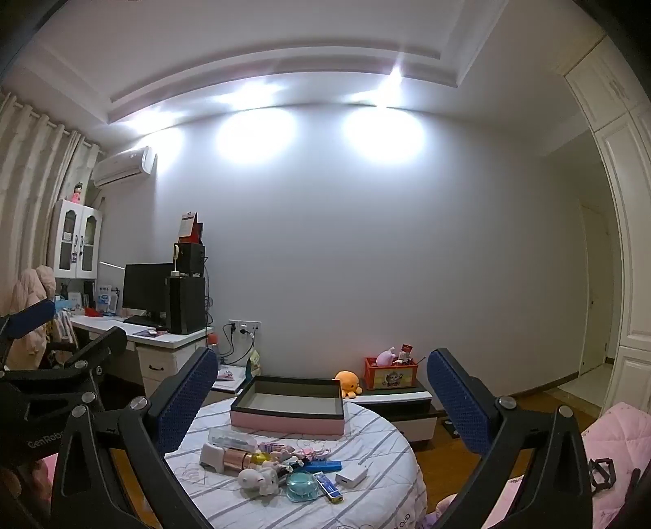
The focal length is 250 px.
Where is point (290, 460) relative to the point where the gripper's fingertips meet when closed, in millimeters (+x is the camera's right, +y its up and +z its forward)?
(-58, -302, 248)

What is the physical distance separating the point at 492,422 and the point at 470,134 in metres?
2.488

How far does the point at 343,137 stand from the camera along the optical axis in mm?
1717

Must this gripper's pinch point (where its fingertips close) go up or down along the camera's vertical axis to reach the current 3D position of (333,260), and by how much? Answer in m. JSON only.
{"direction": "up", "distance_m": 0.160}

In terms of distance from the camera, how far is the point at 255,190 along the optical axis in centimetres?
171.6

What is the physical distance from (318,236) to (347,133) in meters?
0.876

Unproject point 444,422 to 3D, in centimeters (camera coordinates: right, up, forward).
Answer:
(94.2, -109.2, 151.1)

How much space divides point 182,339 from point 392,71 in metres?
2.252

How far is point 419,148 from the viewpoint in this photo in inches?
66.82

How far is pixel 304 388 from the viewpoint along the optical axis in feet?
2.419

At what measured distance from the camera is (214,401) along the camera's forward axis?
1.282 m

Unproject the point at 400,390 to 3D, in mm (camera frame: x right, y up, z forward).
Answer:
(501, -696, 1410)

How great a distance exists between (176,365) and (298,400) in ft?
2.834

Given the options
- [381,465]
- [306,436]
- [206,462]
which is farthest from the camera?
[306,436]

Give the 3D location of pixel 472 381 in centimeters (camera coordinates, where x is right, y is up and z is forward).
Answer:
(6.3, -4.3, 8.4)

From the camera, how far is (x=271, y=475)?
0.311m

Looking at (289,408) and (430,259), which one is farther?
(430,259)

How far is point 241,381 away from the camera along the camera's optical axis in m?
1.415

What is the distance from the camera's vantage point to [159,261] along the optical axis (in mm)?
1729

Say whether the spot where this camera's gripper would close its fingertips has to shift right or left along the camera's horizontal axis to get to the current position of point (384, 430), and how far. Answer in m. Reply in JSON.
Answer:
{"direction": "right", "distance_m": 0.154}

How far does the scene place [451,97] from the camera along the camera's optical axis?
4.712 ft

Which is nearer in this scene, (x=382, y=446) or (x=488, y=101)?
(x=382, y=446)

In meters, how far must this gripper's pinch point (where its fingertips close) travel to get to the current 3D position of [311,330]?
1.574

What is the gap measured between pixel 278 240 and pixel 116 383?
2103 millimetres

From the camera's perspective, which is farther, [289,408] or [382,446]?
[289,408]

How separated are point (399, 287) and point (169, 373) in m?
1.558

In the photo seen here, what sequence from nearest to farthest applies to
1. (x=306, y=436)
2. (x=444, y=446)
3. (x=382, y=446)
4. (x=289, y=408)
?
(x=382, y=446) → (x=306, y=436) → (x=289, y=408) → (x=444, y=446)
